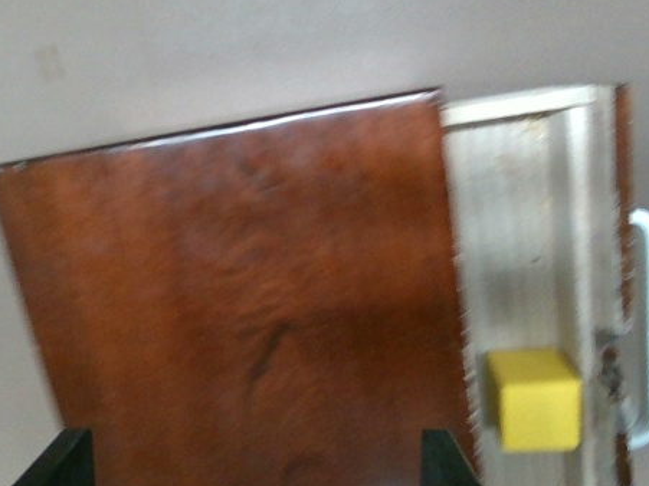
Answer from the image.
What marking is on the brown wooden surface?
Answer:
It has a dark streak near its middle.
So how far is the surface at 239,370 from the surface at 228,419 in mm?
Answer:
Approx. 35 mm
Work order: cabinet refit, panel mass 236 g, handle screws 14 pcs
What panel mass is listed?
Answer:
The listed panel mass is 236 g.
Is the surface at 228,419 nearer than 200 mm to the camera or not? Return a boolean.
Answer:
False
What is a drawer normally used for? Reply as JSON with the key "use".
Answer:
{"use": "storing things"}
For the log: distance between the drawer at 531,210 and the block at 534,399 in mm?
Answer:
Approx. 122 mm
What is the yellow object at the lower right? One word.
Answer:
Block
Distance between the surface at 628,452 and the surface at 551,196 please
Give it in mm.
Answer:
Approx. 163 mm
